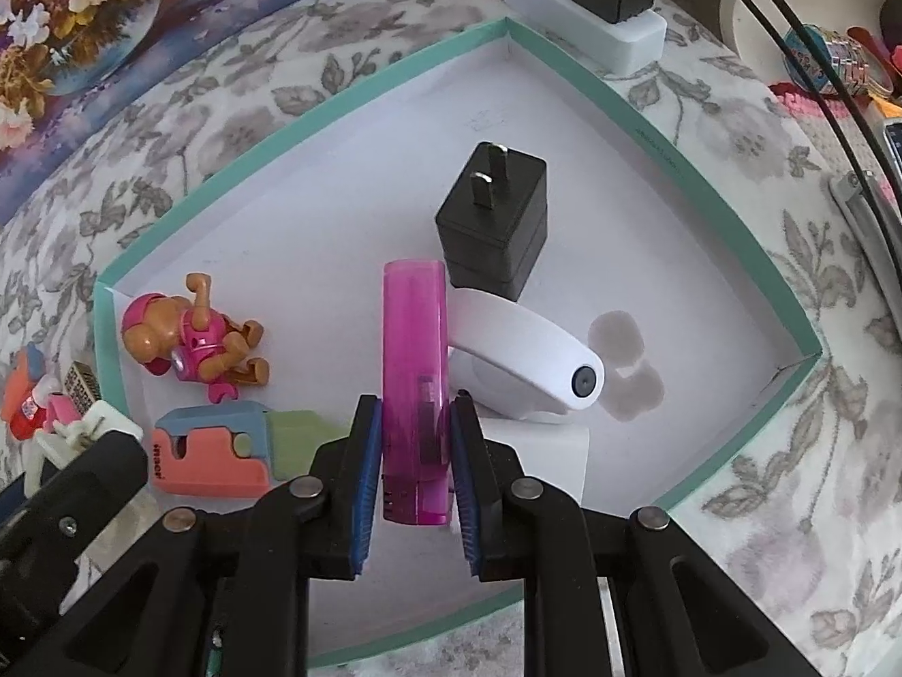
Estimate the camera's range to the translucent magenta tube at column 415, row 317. ~125 mm
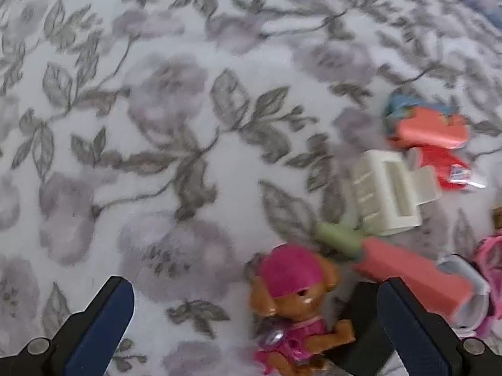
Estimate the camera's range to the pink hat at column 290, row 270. ~156 mm
